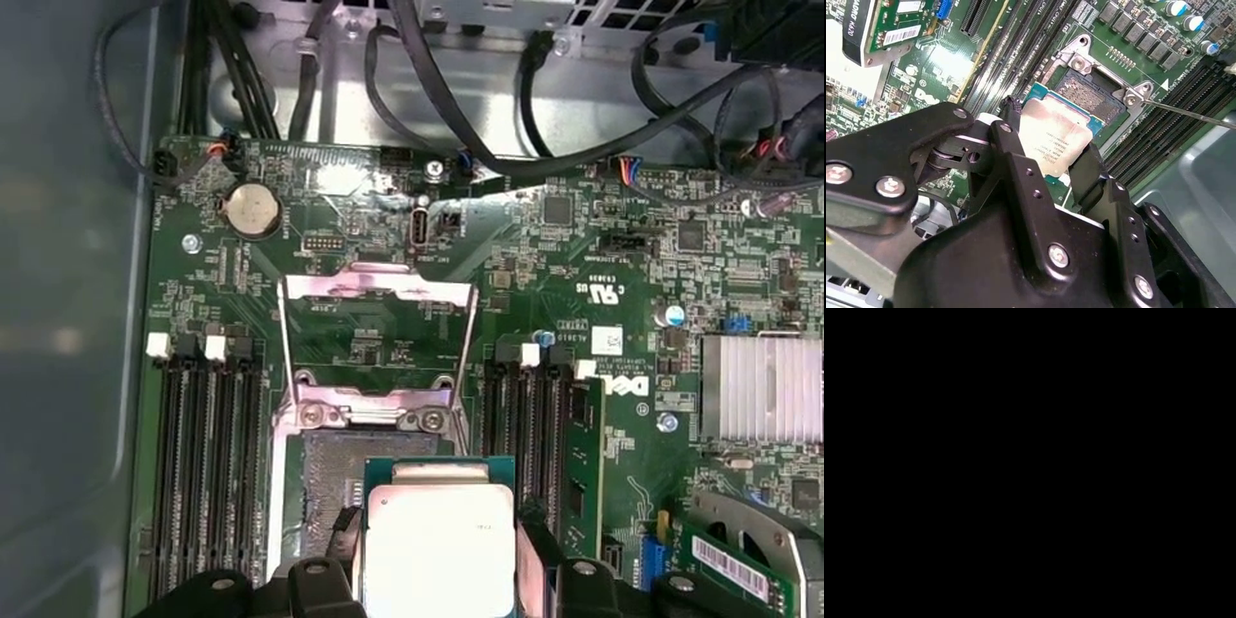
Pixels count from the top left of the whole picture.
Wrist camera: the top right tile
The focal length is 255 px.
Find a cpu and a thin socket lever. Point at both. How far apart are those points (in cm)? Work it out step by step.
Cpu: at (1054, 138), depth: about 14.8 cm
Thin socket lever: at (1191, 115), depth: about 13.9 cm
Offset across the image: about 7.6 cm
Depth offset = 14.8 - 13.9 = 0.9 cm
Straight-line distance = sqrt(offset across the image^2 + depth offset^2) = sqrt(7.6^2 + 0.9^2) = 7.7 cm
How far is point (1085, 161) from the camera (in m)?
0.150
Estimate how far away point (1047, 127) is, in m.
0.144
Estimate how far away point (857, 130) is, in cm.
21.7
